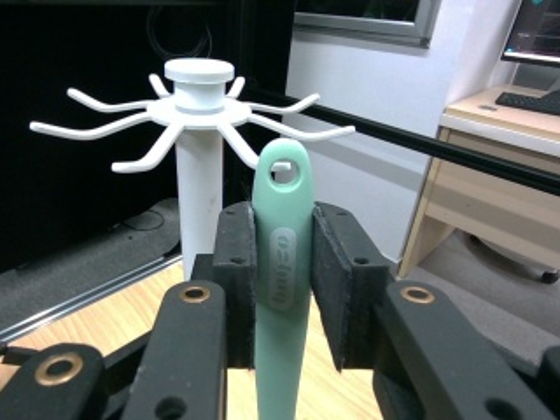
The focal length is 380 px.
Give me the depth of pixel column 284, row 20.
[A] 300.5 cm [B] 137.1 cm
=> B
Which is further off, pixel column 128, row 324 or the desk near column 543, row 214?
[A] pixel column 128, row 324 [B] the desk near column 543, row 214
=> B
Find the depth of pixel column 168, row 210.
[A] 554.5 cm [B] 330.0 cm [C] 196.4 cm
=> C
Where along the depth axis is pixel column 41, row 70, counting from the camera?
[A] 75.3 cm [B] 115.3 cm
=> B
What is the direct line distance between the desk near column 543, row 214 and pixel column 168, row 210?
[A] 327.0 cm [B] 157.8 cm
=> B
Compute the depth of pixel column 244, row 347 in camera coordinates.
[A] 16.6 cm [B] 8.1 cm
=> B
